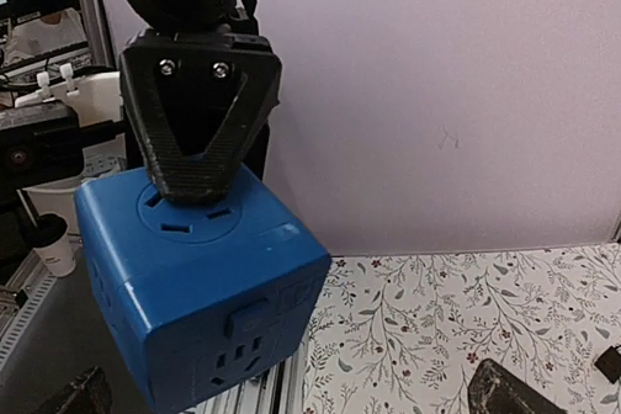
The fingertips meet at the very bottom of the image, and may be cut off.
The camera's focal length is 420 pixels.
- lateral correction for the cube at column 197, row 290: left
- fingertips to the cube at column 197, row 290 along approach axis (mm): 15
